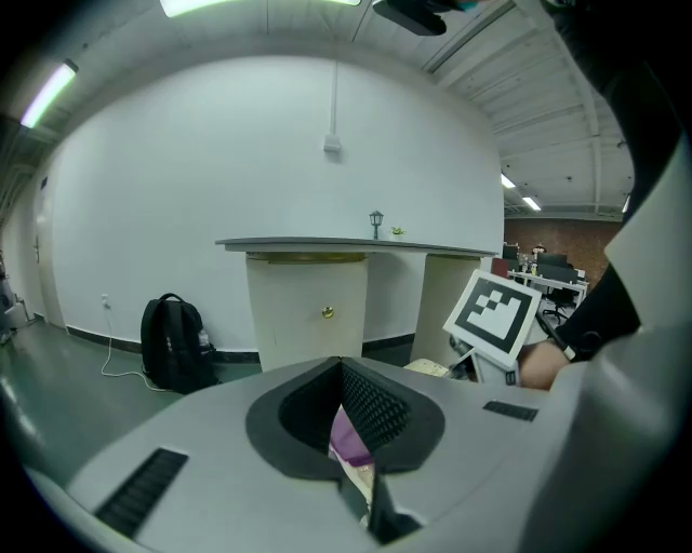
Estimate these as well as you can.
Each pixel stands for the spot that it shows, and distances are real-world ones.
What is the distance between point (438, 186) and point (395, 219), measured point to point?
47.2 cm.
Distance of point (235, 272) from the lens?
77.9 cm.
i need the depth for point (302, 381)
7.4 cm.
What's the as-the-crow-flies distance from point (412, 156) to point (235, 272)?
130.6 cm.
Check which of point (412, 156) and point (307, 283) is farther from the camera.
Point (412, 156).
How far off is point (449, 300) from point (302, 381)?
80.1 cm.
